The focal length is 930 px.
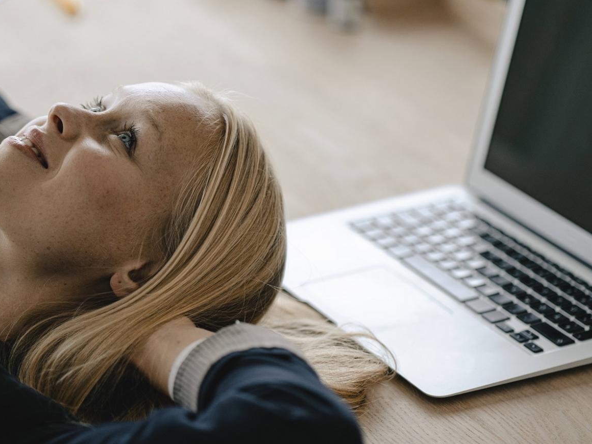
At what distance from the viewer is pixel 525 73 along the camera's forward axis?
1.20 metres

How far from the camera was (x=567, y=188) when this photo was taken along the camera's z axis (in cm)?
115

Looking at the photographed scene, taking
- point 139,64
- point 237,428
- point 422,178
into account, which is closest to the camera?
point 237,428

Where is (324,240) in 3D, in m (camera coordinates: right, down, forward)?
(0.04, 0.02, 1.20)

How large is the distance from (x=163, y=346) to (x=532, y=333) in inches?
15.8

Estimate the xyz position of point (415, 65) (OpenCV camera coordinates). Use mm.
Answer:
(223, -293, 1742)

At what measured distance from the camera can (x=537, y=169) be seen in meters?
1.19

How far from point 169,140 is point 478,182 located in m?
0.50

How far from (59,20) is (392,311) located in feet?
3.60

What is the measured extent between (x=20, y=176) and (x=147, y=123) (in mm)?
142

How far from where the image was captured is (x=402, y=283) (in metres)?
1.12

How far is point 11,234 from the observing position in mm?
945

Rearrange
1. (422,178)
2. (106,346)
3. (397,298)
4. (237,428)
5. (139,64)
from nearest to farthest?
(237,428), (106,346), (397,298), (422,178), (139,64)

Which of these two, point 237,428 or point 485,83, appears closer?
point 237,428

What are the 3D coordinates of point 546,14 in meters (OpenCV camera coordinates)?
(0.31, -0.26, 1.16)

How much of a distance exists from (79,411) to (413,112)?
876mm

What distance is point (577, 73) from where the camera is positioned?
1129mm

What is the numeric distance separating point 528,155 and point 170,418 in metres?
0.65

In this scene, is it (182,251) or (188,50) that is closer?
(182,251)

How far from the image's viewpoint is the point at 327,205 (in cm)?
131

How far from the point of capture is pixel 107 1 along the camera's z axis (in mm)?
1924

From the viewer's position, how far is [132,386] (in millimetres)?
927

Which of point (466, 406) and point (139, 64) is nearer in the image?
point (466, 406)
